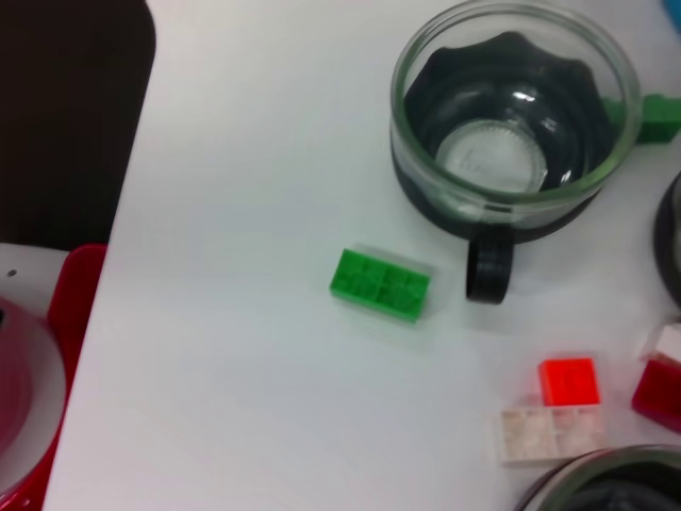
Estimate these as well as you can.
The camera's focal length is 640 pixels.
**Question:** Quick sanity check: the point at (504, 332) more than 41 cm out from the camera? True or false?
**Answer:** False.

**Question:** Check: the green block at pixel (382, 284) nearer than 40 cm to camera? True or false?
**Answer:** True.

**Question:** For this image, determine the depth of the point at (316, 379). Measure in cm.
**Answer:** Relative to the camera, the point at (316, 379) sits at a depth of 22.4 cm.

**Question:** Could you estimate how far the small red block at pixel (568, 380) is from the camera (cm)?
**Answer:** From where the picture was taken, the small red block at pixel (568, 380) is about 20.9 cm away.

